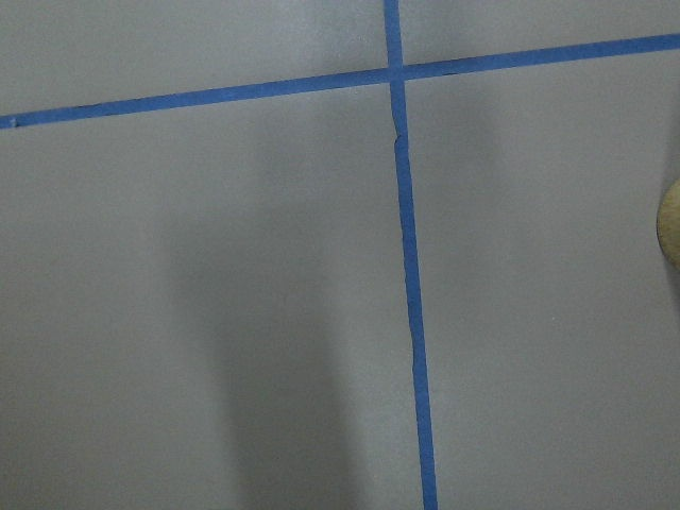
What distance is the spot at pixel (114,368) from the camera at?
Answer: 0.370m
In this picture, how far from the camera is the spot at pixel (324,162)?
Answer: 0.349m
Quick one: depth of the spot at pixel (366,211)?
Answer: 0.348m
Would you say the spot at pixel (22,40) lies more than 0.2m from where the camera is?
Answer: Yes
